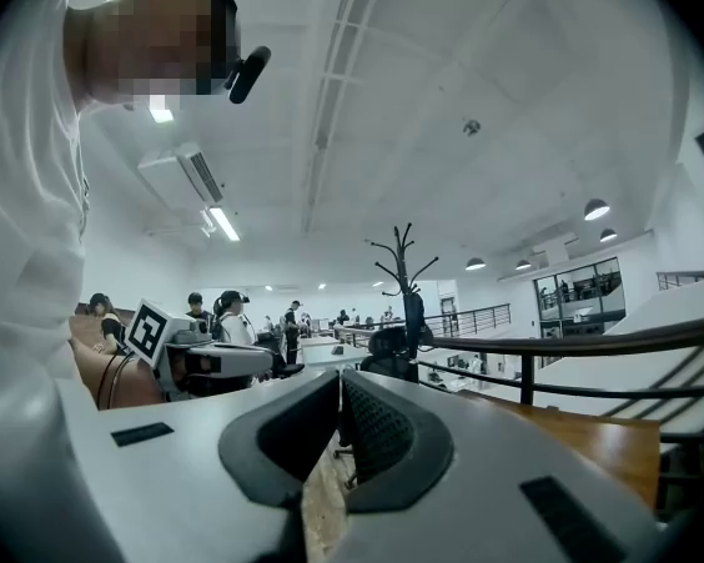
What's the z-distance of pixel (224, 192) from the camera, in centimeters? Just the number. 266.2
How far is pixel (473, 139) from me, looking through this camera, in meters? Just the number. 2.230
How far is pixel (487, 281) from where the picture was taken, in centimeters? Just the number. 559.1
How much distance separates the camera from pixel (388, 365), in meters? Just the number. 1.100
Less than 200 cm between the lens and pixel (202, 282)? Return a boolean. false
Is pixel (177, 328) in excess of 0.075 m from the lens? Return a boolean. true
